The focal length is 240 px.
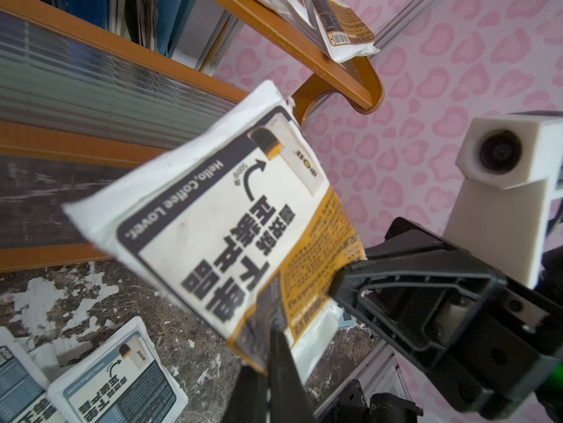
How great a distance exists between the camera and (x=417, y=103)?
2.153 feet

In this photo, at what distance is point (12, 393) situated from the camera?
0.19 metres

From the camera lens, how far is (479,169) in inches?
5.33

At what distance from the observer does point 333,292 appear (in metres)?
0.12

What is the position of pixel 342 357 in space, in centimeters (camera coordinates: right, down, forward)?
(13.3, 30.3, 53.2)

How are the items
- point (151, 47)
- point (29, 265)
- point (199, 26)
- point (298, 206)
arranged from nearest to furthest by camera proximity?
point (298, 206) < point (29, 265) < point (151, 47) < point (199, 26)

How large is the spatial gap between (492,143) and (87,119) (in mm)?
282

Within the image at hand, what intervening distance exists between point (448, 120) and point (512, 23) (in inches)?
7.90

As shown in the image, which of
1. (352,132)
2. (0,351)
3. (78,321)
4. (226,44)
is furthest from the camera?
(352,132)

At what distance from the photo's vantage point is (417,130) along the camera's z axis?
25.82 inches

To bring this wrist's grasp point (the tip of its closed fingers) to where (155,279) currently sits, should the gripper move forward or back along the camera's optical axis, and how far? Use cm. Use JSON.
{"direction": "back", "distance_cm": 3.4}

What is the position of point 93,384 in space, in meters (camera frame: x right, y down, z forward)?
(-0.195, 0.168, 0.234)

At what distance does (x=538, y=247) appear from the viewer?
4.74 inches

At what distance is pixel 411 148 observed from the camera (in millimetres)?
665

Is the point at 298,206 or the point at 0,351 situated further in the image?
the point at 0,351

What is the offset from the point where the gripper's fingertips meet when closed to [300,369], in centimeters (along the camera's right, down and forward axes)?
(1.3, 1.1, 0.4)

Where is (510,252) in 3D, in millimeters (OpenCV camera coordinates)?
(118, 20, 129)

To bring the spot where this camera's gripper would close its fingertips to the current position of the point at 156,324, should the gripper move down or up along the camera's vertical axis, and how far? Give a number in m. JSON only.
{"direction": "down", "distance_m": 0.090}

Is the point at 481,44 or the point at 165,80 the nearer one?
the point at 165,80

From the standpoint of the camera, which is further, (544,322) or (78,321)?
(78,321)

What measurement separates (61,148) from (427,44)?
0.81m

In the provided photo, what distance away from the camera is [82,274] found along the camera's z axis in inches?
10.71

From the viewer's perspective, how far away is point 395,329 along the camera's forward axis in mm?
124

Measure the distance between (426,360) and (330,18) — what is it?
10.90 inches

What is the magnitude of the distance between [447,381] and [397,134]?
0.68 metres

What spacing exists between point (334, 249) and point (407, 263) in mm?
42

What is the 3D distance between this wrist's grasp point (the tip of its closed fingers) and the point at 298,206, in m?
0.06
